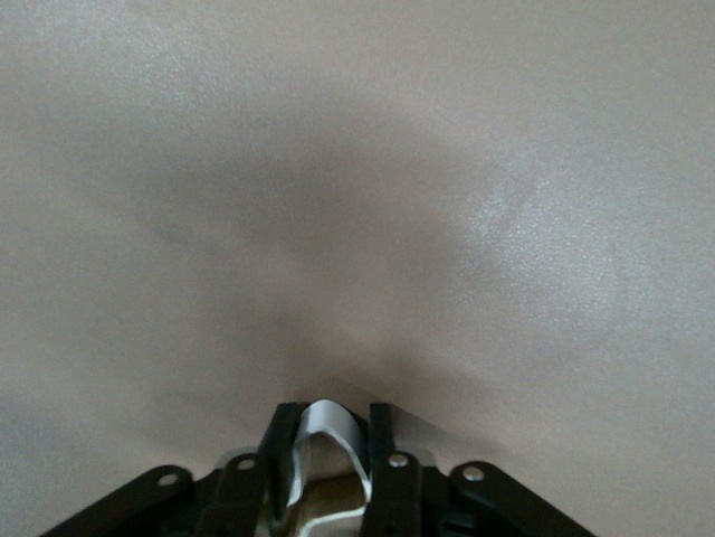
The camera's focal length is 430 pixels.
Operator: camera to the wrapper at (x=326, y=432) distance pls
Report lengths in inches.
Robot: 5.6 in
Operator: camera to the point at (x=231, y=324) distance pls
Report lengths in inches.
Robot: 6.0 in
Operator: camera to the point at (x=333, y=212) distance pls
Report lengths in inches.
Robot: 5.6 in
Operator: camera to the point at (x=448, y=120) distance pls
Report lengths in inches.
Robot: 5.2 in
Operator: camera to the point at (x=366, y=205) distance pls
Report lengths in inches.
Robot: 5.5 in
Operator: camera to the point at (x=391, y=261) distance pls
Report lengths in inches.
Robot: 5.6 in
Operator: How far away does the point at (x=690, y=391) sit from the point where this was shot in inches?
Robot: 5.4 in
Operator: Is the point at (x=394, y=422) at less than 2.7 in from the camera? Return a boolean.
Robot: false
